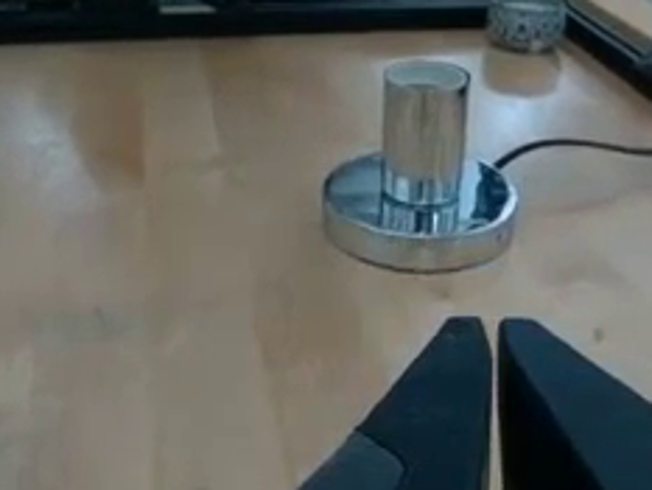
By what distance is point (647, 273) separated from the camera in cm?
41.7

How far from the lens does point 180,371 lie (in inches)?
13.98

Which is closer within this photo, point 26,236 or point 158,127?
point 26,236

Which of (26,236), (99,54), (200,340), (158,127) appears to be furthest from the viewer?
(99,54)

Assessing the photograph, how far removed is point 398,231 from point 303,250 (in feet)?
0.158

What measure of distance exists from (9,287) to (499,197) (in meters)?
0.230

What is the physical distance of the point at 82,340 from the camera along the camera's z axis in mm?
373

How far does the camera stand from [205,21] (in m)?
0.734

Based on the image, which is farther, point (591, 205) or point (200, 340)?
point (591, 205)

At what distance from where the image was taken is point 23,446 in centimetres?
31.8

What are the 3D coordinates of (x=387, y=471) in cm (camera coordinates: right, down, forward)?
(0.5, 1.7, 6.8)

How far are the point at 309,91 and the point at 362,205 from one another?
0.704 ft

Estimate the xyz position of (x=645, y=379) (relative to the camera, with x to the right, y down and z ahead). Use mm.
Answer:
(123, 51, 344)

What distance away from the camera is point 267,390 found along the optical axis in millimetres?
343

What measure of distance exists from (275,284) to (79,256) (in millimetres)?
94

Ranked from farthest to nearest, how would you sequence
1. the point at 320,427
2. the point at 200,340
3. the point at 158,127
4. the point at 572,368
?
the point at 158,127, the point at 200,340, the point at 320,427, the point at 572,368

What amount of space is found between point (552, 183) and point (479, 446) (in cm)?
45.3

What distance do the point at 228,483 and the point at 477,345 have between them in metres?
0.219

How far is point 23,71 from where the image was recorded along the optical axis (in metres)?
0.663

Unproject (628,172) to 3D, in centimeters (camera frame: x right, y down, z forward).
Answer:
(17.7, -4.2, 51.9)

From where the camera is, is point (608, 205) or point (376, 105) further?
point (376, 105)

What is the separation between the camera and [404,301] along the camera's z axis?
0.399 m

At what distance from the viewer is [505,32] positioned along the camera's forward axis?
70.9 cm
